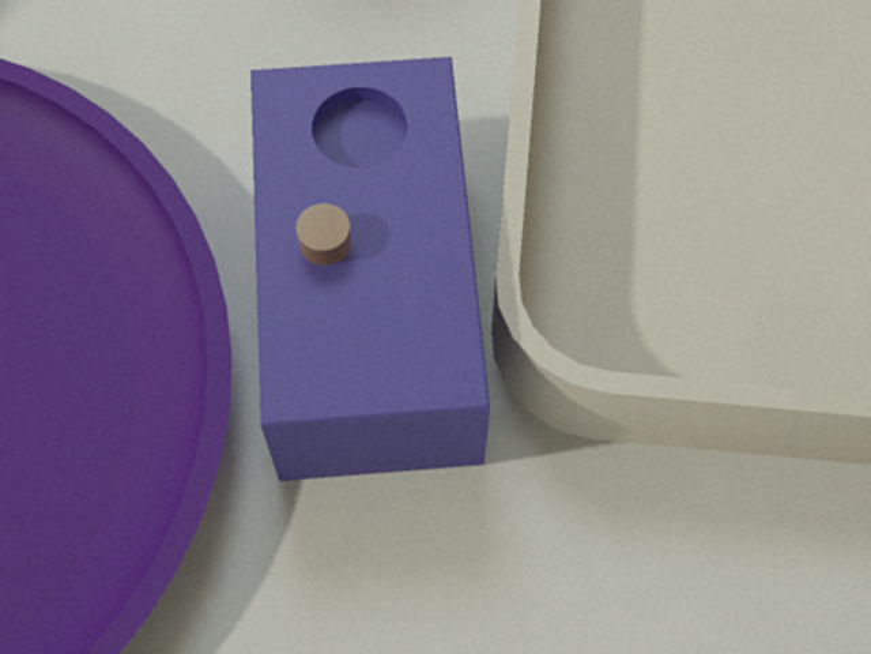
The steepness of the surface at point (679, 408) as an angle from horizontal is 90°.
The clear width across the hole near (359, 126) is 2.0 cm.
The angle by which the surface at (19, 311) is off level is 0°.
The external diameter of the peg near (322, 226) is 1.0 cm.
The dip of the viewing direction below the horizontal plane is 65°.
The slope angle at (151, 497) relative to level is 23°.
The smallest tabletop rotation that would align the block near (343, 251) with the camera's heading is 5°.
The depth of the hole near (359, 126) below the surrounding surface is 0.5 cm.
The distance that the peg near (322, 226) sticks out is 0.6 cm.
